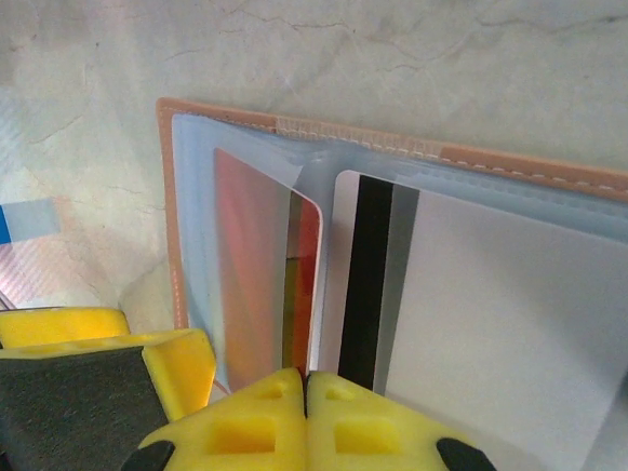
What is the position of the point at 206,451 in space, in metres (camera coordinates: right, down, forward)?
(-0.016, 0.032, 0.062)

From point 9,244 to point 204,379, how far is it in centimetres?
30.5

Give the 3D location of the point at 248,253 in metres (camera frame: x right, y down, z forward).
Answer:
(-0.021, 0.006, 0.133)

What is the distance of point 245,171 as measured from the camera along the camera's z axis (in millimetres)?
124

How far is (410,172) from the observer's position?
0.290 feet

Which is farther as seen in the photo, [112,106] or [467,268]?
[112,106]

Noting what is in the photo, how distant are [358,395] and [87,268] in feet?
0.680

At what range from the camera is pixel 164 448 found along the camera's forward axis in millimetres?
60

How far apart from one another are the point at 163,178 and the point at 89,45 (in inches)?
2.92

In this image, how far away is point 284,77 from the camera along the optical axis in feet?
0.358

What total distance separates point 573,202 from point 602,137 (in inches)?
0.43

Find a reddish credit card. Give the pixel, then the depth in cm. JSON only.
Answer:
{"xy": [251, 277], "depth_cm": 13.4}

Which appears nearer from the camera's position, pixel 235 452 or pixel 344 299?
pixel 235 452

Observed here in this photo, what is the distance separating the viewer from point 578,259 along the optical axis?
70mm

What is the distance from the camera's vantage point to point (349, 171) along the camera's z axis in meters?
0.099

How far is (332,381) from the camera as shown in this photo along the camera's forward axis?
3.27 inches

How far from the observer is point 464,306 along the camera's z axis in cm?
8.5

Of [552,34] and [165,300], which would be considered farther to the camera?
[165,300]
